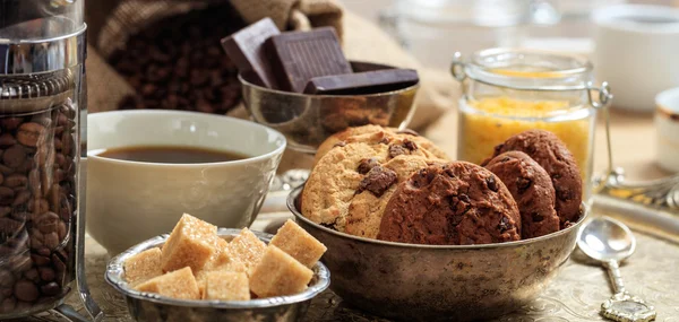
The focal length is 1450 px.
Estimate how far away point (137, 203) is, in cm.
71.9
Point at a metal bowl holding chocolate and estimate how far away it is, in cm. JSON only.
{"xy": [315, 84], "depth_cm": 79.2}
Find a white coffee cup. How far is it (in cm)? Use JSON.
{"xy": [174, 185], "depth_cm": 71.7}
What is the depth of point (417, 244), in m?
0.651
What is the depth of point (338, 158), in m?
0.712
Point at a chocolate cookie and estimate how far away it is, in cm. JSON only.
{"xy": [450, 208], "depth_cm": 65.8}
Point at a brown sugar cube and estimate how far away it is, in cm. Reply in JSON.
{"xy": [173, 285], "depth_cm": 61.4}
